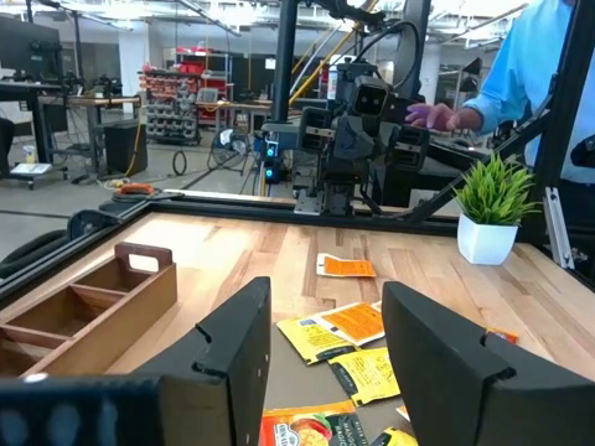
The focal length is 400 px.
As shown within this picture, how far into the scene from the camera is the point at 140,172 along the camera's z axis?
3.579m

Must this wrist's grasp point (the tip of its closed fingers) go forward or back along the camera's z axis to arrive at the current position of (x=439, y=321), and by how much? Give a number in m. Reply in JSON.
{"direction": "back", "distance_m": 0.028}

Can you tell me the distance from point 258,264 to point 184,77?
414.3 cm

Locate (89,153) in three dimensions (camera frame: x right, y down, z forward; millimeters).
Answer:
(-1850, -624, 3554)

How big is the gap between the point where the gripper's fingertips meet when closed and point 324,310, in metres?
0.343

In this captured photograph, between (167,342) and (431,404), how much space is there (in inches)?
13.22

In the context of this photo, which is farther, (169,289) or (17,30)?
(17,30)

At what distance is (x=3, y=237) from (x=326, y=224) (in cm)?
235.3

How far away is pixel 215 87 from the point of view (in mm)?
4395

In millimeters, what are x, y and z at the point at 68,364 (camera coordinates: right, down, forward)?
(-170, 106, 294)

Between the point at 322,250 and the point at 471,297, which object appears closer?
the point at 471,297

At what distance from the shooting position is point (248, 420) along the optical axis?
0.077 m

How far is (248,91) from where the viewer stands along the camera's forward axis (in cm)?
428.1

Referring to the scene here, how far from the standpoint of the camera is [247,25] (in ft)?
14.207

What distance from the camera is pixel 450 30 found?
12.910ft

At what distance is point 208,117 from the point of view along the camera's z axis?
176.36 inches

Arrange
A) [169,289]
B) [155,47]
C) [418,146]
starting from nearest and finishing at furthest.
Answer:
[169,289] → [418,146] → [155,47]

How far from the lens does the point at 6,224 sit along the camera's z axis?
2440 millimetres

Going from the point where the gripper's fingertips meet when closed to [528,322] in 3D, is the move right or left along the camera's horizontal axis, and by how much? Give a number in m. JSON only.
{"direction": "right", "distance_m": 0.247}

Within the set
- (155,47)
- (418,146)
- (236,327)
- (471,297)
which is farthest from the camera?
(155,47)

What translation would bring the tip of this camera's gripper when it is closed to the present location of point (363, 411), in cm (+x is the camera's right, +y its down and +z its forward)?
(4.0, 12.3, 19.1)

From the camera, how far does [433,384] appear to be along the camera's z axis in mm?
78

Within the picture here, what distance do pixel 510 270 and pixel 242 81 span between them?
4302mm

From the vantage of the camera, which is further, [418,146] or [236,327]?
[418,146]

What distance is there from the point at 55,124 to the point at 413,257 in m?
3.828

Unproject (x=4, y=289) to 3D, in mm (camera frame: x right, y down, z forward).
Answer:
(-312, 71, 421)

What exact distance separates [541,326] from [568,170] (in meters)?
0.455
